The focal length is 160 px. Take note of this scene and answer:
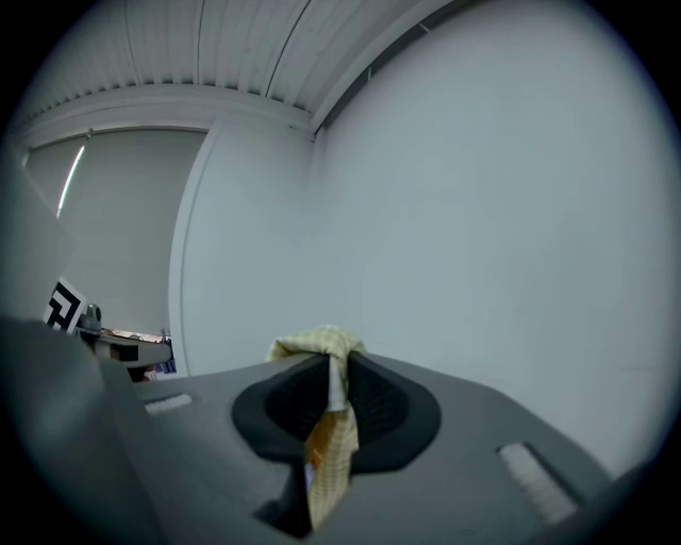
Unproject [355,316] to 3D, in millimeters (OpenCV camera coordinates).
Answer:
(66, 209, 754)

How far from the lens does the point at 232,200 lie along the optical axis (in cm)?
103.8

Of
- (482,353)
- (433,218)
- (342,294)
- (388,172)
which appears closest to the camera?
(482,353)

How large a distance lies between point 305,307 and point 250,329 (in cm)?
46.9

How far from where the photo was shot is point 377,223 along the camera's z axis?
0.683 metres

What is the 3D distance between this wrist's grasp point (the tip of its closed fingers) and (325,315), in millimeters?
905

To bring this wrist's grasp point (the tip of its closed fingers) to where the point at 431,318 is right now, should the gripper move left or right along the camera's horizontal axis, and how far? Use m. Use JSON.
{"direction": "right", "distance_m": 0.283}

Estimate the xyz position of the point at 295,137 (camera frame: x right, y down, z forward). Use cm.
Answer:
(-46.9, -135.3, 129.4)

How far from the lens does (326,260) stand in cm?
101.8

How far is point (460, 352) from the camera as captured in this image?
1.186 ft

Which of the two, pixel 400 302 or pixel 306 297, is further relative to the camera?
pixel 306 297

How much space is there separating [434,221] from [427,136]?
0.363 m

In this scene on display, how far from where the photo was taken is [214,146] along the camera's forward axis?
91.4 cm

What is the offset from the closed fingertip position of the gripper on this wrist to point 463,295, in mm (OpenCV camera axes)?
(338, 8, 271)

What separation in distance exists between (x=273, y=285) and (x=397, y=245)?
3.256 feet

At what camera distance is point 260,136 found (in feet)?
3.654

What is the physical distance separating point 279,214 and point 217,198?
1.658ft

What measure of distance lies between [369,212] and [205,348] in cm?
143.5

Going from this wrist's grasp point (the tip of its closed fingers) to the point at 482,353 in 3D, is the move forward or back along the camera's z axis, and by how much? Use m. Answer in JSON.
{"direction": "forward", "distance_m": 0.204}

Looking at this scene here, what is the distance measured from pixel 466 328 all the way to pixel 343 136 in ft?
4.638

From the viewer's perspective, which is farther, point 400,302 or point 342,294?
point 342,294

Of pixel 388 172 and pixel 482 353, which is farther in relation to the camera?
pixel 388 172

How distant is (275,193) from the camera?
1.211 m

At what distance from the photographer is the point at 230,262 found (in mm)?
1041

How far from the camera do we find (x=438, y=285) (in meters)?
0.443

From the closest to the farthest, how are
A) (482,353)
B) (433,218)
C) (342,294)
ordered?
(482,353) → (433,218) → (342,294)

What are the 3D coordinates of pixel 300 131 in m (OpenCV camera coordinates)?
(-0.431, -1.467, 1.318)
